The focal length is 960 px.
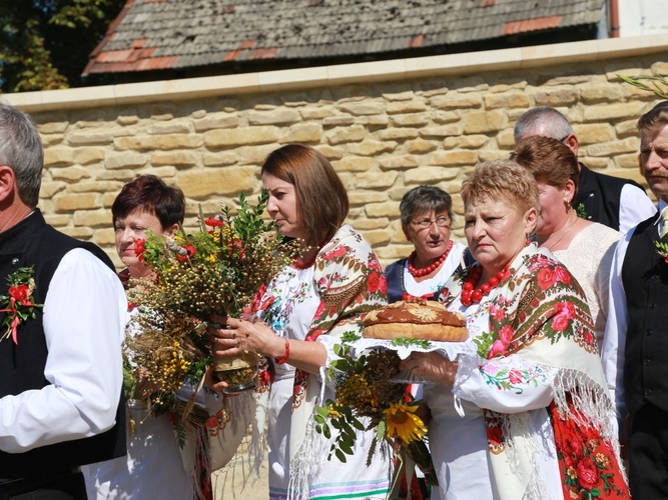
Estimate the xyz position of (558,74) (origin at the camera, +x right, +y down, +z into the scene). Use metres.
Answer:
(2.09, -1.64, 8.95)

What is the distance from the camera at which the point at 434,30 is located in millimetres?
12162

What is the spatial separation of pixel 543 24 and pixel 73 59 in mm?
9922

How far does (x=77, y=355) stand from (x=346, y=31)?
10.2 meters

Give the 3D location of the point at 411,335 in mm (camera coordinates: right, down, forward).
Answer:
(264, 293, 3293)

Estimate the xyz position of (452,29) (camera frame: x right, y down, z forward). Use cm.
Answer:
(148, -277, 1205)

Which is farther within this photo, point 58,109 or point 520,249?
point 58,109

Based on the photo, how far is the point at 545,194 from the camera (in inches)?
171

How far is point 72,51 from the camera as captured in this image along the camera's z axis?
60.1ft

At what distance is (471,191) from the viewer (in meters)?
3.68

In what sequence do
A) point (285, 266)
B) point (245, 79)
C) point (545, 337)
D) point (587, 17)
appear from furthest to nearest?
point (587, 17) → point (245, 79) → point (285, 266) → point (545, 337)

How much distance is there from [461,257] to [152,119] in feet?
14.0

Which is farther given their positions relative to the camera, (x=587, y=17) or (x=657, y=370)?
(x=587, y=17)

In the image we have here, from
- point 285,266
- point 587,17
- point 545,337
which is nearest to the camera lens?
point 545,337

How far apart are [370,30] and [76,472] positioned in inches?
396

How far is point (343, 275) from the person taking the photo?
13.4ft

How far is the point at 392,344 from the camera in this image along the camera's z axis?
3286 millimetres

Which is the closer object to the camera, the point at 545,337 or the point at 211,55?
the point at 545,337

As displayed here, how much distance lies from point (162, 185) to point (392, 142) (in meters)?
4.83

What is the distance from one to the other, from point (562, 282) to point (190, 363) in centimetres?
144

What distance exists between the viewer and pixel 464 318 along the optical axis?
138 inches

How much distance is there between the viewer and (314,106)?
31.0 ft

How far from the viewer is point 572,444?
11.1 ft
